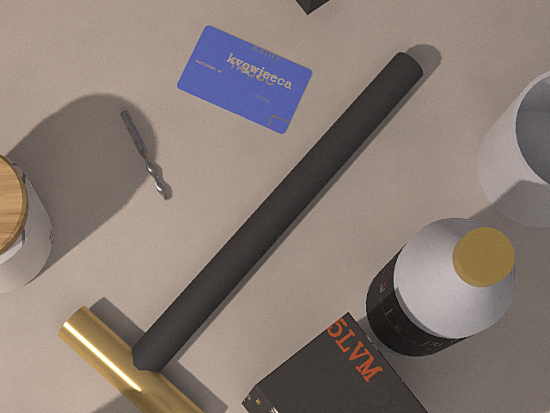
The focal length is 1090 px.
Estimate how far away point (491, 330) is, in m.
0.765
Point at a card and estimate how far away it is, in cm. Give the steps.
Position in the image: (244, 79)
Opposite edges: (191, 55), (298, 103)
Size in the image = √((298 − 191)² + (103 − 55)²) = 117 px
Actual size ≈ 8.5 cm
Depth = focal length × actual size / size in the image = 1090 × 8.5 / 117 = 79.2 cm
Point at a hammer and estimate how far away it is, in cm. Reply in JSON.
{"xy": [234, 256], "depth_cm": 73.8}
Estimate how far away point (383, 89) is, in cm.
77.4
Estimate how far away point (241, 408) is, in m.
0.740
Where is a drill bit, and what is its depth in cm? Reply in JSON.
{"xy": [143, 151], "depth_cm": 77.2}
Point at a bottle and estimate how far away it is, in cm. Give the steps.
Position in the image: (441, 288)
Opposite edges: (414, 236), (465, 338)
Size in the image = √((465 − 414)² + (338 − 236)²) = 114 px
Actual size ≈ 6.6 cm
Depth = focal length × actual size / size in the image = 1090 × 6.6 / 114 = 63.1 cm
